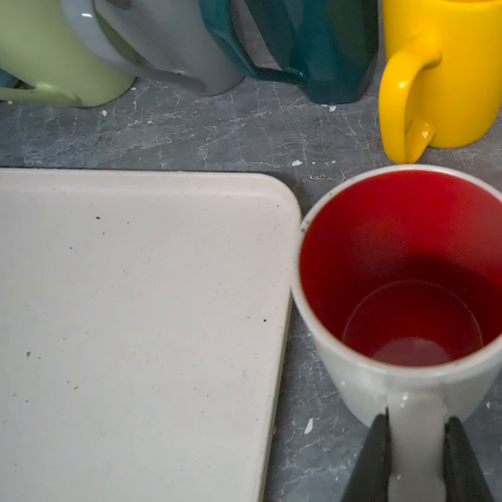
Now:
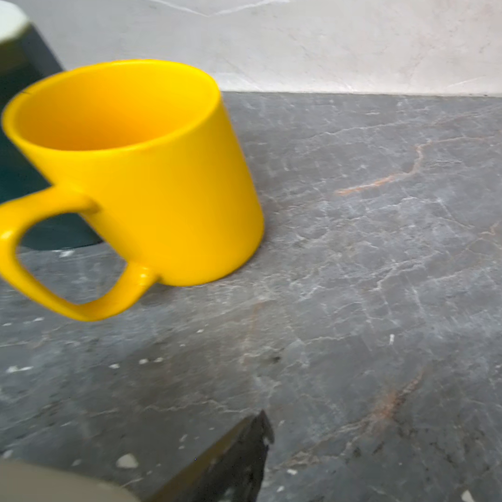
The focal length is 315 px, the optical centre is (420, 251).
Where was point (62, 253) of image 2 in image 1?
[330, 108]
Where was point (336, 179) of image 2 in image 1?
out of view
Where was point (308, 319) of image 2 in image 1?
out of view
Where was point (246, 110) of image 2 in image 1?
out of view
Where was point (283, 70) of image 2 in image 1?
out of view
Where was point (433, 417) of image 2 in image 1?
out of view
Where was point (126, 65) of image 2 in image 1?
out of view
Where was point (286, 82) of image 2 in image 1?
out of view
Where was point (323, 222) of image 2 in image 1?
out of view
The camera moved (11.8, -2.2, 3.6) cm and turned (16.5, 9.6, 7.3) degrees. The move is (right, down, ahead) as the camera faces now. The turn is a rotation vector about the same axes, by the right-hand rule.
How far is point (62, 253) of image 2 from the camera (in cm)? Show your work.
In image 1: (330, 108)
Lens distortion: small, but non-square pixels can throw off triangulation
Depth by eye ≈ 20.9 cm
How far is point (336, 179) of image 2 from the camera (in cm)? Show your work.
In image 1: out of view, so can't triangulate
Depth by eye ≈ 28.2 cm
